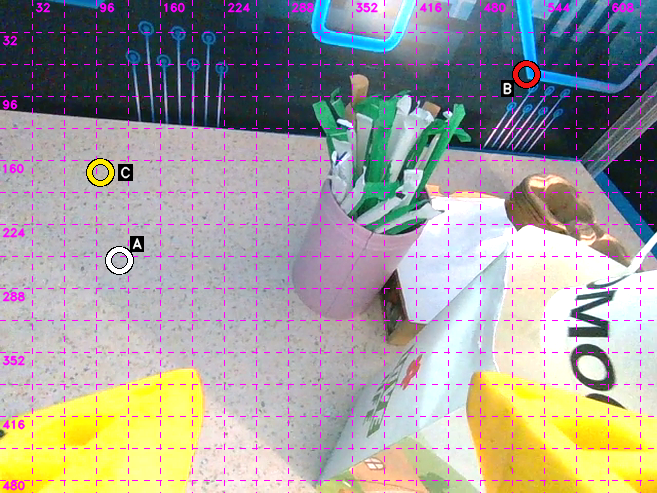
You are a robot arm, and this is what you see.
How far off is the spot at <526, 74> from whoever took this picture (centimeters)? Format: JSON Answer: {"result_cm": 65.8}
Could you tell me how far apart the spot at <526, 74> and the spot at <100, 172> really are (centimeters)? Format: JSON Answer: {"result_cm": 66.2}
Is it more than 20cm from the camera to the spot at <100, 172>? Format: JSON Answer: {"result": true}
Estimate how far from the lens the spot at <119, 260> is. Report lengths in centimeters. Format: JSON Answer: {"result_cm": 42.8}
